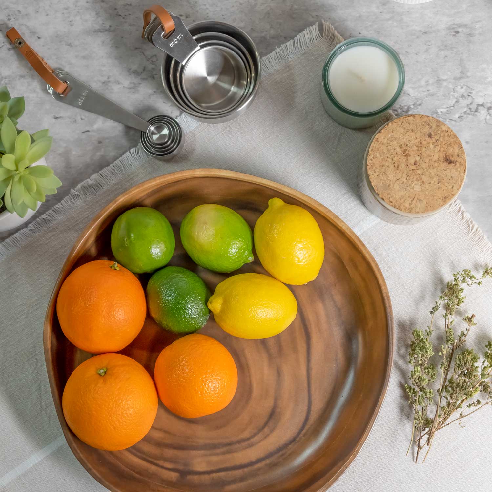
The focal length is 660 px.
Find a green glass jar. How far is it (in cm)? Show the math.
Position in the image: (344, 111)
Opposite edges: (345, 126), (375, 39)
Span in pixels = sqrt((375 - 345)^2 + (126 - 39)^2) = 92 px
Actual span: about 8.0 cm
Depth = focal length * actual span / span in pixels = 660 * 8.0 / 92 = 57.4 cm
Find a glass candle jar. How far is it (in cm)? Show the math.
Position in the image: (361, 81)
Opposite edges: (342, 125), (379, 41)
Span in pixels = sqrt((379 - 342)^2 + (125 - 41)^2) = 92 px
Actual span: about 8.0 cm
Depth = focal length * actual span / span in pixels = 660 * 8.0 / 92 = 57.4 cm
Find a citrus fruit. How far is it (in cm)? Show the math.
Position in the image: (110, 402)
Opposite edges: (106, 354), (113, 450)
Span in pixels = sqrt((113 - 106)^2 + (450 - 354)^2) = 96 px
Actual span: about 7.5 cm
Depth = focal length * actual span / span in pixels = 660 * 7.5 / 96 = 51.6 cm
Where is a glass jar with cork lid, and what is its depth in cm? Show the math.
Position in the image: (411, 170)
Opposite edges: (373, 213), (448, 127)
Span in pixels = sqrt((448 - 373)^2 + (213 - 127)^2) = 114 px
Actual span: about 9.4 cm
Depth = focal length * actual span / span in pixels = 660 * 9.4 / 114 = 54.4 cm
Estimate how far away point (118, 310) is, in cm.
51.1
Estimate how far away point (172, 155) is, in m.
0.60
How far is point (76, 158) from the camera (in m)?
0.62
